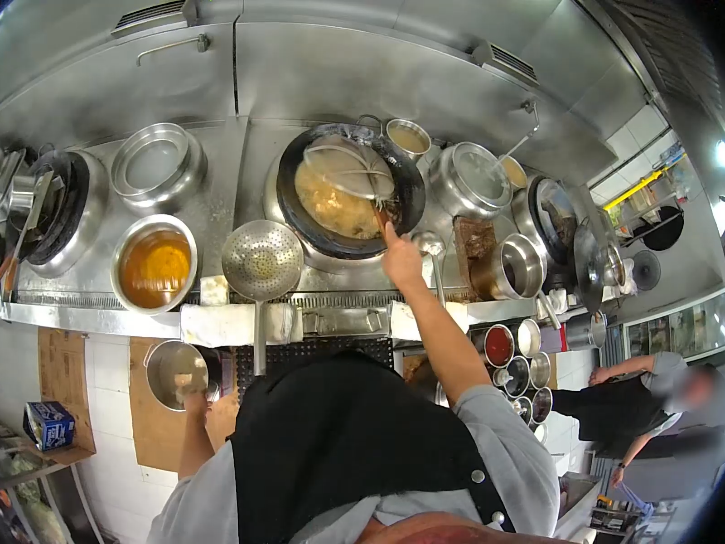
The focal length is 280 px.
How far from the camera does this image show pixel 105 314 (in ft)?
1.978

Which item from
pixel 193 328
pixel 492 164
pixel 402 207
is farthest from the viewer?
pixel 492 164

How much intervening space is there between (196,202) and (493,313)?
4.041ft

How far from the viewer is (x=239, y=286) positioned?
0.740 metres

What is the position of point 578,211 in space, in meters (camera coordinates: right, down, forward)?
(1.621, -0.447, 1.578)

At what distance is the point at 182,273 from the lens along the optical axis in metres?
0.757

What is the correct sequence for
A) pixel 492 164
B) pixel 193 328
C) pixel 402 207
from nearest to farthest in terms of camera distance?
pixel 193 328 < pixel 402 207 < pixel 492 164

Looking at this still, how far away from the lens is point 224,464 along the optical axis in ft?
0.718

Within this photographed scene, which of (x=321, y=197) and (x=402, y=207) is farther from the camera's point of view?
(x=402, y=207)

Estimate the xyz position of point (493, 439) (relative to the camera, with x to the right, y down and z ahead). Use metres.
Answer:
(0.147, 0.180, 0.240)

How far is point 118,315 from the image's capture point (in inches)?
24.99

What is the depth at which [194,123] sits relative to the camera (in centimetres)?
95.2

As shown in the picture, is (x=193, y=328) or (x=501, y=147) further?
(x=501, y=147)

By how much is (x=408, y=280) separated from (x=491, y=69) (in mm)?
922

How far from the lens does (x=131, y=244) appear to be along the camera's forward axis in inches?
24.30

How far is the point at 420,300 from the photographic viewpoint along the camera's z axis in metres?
0.562

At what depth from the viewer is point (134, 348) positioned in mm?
1242

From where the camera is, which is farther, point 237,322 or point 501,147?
point 501,147

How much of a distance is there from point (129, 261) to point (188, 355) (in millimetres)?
466

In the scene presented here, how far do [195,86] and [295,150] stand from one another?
0.788 metres

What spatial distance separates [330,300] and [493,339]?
0.606 m

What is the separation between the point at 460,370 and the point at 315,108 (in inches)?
44.01

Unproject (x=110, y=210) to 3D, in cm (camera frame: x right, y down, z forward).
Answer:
(-102.3, -25.9, 77.1)
